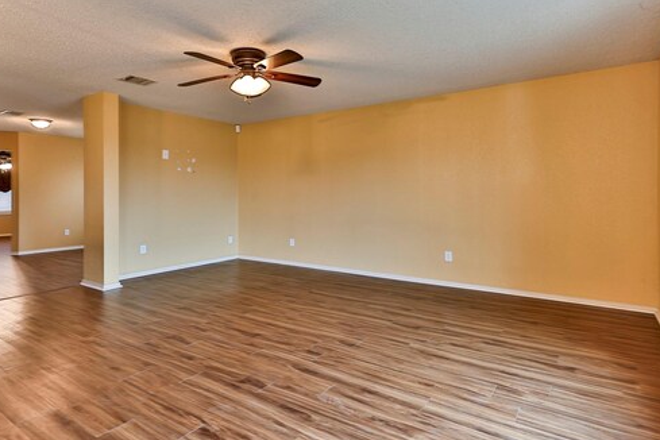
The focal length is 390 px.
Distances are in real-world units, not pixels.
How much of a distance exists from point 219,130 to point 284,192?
1579mm

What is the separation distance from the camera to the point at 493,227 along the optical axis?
469cm

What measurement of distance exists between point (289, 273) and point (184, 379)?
3359mm

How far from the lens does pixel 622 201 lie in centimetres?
400

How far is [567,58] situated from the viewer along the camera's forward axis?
3655 mm

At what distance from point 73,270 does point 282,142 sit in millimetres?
3904

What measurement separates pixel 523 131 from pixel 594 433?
3.29m

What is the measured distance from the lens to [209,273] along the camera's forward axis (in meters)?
5.72

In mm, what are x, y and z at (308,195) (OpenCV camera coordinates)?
(-360, -412, 6179)

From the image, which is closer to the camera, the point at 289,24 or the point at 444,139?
the point at 289,24

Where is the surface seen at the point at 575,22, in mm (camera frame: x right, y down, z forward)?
(1791, -1455, 2874)

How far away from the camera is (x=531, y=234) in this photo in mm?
4470

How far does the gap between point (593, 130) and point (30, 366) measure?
17.5 ft

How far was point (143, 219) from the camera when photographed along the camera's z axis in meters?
5.46

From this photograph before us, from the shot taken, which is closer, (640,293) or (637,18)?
(637,18)

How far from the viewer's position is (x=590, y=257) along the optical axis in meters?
4.18

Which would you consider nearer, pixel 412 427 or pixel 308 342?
pixel 412 427

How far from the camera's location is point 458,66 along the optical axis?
3828 millimetres

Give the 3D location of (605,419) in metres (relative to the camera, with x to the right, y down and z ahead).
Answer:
(1.41, 1.02, 2.16)

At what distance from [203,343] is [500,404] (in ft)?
6.97

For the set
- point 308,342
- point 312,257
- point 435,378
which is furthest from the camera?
point 312,257

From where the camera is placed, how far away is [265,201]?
6.65 metres

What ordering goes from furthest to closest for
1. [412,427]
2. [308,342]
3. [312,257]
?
[312,257]
[308,342]
[412,427]
